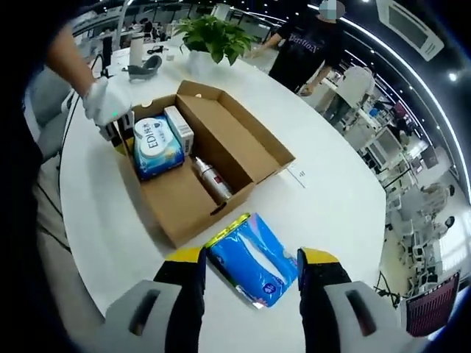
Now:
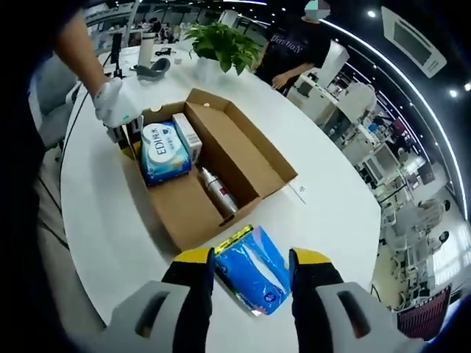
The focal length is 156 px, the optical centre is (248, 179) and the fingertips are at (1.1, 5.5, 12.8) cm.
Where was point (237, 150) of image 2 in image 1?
[230, 137]
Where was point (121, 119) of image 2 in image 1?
[109, 116]
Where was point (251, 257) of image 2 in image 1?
[247, 246]
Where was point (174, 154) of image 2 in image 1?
[165, 146]
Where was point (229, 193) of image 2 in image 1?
[224, 181]
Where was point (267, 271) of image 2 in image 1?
[265, 260]
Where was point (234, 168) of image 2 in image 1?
[227, 156]
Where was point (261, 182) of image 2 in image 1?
[256, 167]
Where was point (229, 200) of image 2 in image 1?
[223, 188]
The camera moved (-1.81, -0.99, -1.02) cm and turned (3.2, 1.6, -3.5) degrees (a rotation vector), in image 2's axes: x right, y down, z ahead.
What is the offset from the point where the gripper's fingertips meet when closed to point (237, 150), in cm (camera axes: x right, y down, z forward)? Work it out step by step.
Same point in image 1: (230, 137)
Lens distortion: small
With the camera's turn undone = (230, 137) rotated by (-3.2, -1.6, 3.5) degrees = (228, 145)
Parallax in x = 228 - 237 = -9 px, too small to triangulate
Estimated depth ≈ 33.3 cm
Right of the camera ≈ -2.3 cm
Down from the camera ≈ -6.4 cm
From the fingertips = (right, down, depth) - fingertips = (-2.3, -6.4, 33.3) - (1.1, 5.5, 12.8) = (-3.4, -11.9, 20.5) cm
Would the fingertips close on that exact spot? no
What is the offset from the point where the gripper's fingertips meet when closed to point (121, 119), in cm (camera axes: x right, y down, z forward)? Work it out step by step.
Same point in image 1: (109, 116)
Lens distortion: too large to triangulate
Estimated depth ≈ 15.1 cm
Right of the camera ≈ -17.9 cm
Down from the camera ≈ -8.5 cm
From the fingertips = (right, down, depth) - fingertips = (-17.9, -8.5, 15.1) - (1.1, 5.5, 12.8) = (-19.0, -14.0, 2.3) cm
Would the fingertips close on that exact spot? no
